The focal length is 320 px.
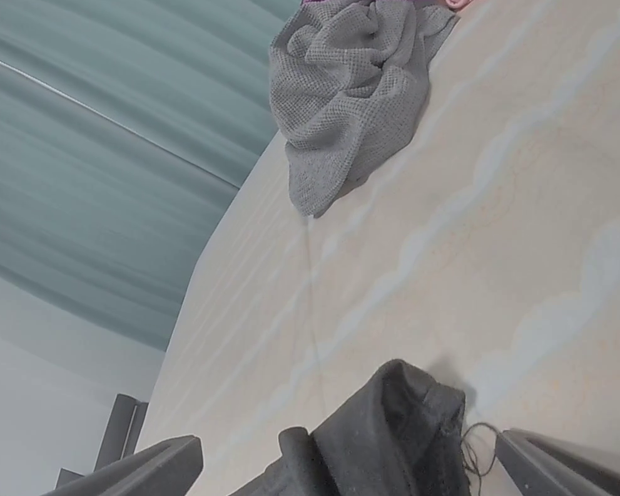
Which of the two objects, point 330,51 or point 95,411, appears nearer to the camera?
point 330,51

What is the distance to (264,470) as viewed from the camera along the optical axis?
6.55 inches

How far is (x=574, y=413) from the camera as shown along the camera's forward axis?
6.2 cm

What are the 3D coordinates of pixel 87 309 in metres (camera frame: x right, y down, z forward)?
(-1.680, 0.421, 2.153)

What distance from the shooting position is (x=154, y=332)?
2.33 meters

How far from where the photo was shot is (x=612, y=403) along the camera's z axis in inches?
2.16

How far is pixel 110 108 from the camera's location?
137.2cm

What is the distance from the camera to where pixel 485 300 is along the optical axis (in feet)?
0.35

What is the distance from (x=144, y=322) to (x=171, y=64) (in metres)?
1.79

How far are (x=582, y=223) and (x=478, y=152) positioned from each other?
75 mm

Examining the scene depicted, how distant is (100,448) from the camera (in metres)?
1.72

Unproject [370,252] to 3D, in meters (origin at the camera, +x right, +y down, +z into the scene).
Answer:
(0.036, 0.003, 0.194)

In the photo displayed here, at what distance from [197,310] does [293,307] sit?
1.771 ft

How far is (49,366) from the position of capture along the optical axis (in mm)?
1899

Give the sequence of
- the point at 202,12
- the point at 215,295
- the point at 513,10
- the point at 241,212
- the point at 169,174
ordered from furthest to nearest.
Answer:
1. the point at 169,174
2. the point at 202,12
3. the point at 241,212
4. the point at 215,295
5. the point at 513,10

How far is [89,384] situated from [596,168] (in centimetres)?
277.5

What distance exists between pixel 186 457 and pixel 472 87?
0.24 metres

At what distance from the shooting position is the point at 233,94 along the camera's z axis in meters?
1.36

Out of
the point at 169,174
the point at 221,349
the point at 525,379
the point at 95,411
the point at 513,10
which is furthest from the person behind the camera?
the point at 95,411

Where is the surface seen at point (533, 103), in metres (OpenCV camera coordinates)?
(0.105, -0.072, 0.129)

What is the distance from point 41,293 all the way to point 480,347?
9.435 ft

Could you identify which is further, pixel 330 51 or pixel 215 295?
pixel 215 295

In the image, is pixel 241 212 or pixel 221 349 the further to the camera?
pixel 241 212
